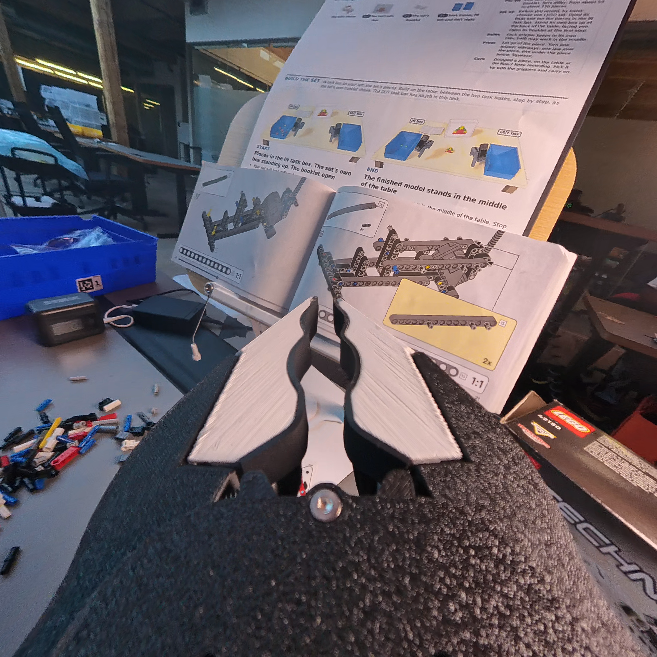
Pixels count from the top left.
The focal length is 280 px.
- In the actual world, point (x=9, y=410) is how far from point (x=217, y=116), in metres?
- 6.09 m
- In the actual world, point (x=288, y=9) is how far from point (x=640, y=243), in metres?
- 4.82 m
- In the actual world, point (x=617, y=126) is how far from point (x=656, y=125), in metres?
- 0.24 m
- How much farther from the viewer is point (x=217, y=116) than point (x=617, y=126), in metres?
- 2.39 m
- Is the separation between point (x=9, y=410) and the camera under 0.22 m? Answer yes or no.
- no
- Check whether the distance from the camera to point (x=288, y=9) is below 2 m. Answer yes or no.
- no
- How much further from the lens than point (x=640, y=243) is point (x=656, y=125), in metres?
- 1.19 m
